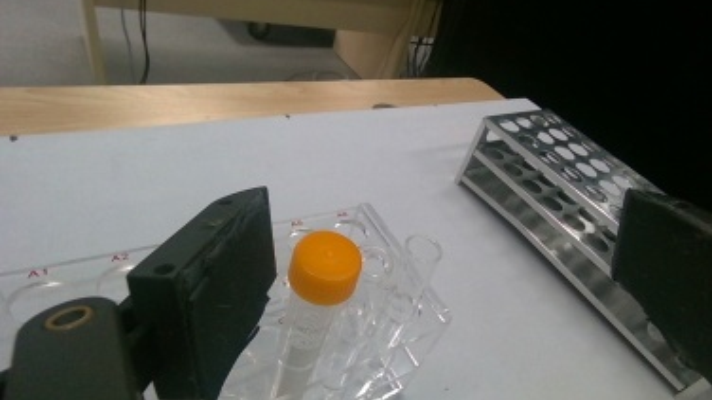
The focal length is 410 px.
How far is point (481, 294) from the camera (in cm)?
29.8
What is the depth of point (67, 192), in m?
0.257
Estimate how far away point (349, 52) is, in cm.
221.2
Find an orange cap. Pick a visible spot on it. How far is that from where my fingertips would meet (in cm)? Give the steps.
Where the fingertips would meet: pixel (437, 210), depth ≈ 11.2 cm
Orange cap: pixel (326, 258), depth ≈ 12.1 cm
Forward = object depth - fingertip depth = 12.1 - 11.2 = 0.9 cm
Right of the fingertips ≈ -3.2 cm
Down from the fingertips ≈ 1.4 cm
Total distance = √(forward² + right² + down²) = √(0.9² + (-3.2)² + 1.4²) = 3.6 cm
